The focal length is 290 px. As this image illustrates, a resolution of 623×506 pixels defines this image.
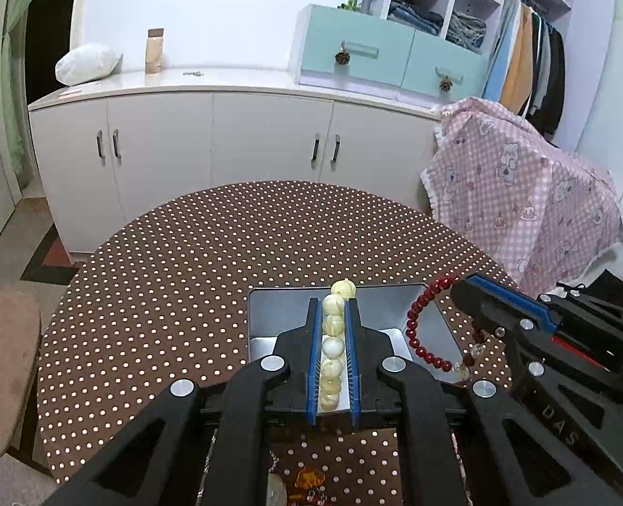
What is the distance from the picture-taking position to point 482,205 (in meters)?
0.828

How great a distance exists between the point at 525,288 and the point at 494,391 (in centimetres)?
106.1

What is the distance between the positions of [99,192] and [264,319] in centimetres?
105.6

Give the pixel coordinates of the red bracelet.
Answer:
(415,322)

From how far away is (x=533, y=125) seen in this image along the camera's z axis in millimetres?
940

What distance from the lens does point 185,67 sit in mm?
1015

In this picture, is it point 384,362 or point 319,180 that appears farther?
point 319,180

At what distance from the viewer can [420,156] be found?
3.245 feet

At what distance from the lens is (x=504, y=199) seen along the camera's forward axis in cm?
72.8

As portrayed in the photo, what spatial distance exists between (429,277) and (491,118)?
82.1cm

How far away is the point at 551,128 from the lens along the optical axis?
93.4cm

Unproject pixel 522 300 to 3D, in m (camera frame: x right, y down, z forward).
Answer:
(0.103, 0.025, 0.117)

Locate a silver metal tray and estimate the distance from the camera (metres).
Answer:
(279, 317), 0.186 metres

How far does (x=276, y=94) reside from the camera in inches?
30.74

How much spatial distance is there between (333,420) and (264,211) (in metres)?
0.289

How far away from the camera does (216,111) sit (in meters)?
0.783

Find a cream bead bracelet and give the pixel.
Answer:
[333,348]

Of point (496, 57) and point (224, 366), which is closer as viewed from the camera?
point (224, 366)

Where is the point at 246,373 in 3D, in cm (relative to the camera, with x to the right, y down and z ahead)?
(-1.9, 3.4, 7.7)

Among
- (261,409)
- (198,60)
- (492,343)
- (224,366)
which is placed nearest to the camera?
(261,409)
